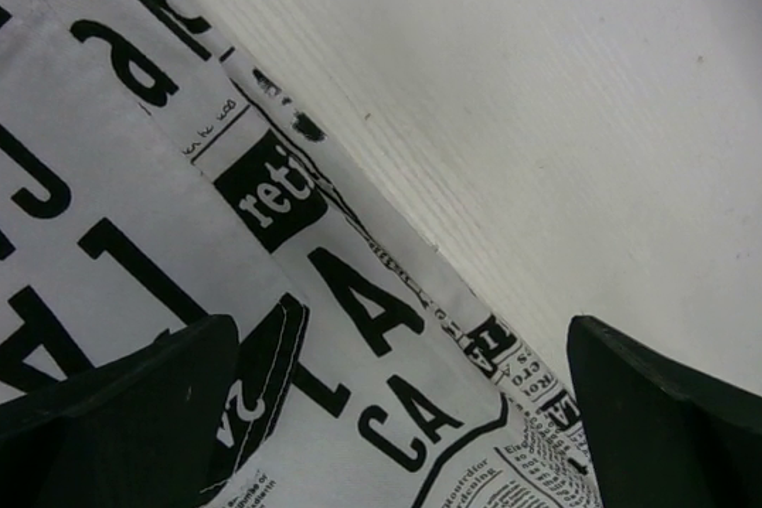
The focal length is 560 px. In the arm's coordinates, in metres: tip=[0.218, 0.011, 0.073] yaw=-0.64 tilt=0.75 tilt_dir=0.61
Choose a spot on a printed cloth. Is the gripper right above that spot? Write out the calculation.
Printed cloth: pixel (320, 388)
Going straight down, the gripper lands at: (361, 285)
Gap right in the picture ≈ -0.016 m
Gap up in the picture ≈ -0.038 m
Picture right, in the arm's axes = (cos(yaw), sin(yaw)) = (cos(-0.64), sin(-0.64)) = (0.802, -0.597)
Picture up, in the arm's axes = (-sin(yaw), cos(yaw)) = (0.597, 0.802)
Move = gap right × picture right + gap up × picture up = -0.016 × (0.802, -0.597) + (-0.038) × (0.597, 0.802) = (-0.036, -0.021) m
New position = tip + move = (0.218, 0.011) + (-0.036, -0.021) = (0.182, -0.010) m
Distance to move = √((-0.036)² + (-0.021)²) = 0.042 m
Lined up (within 0.02 m)? 0.042 ≥ 0.02, so no
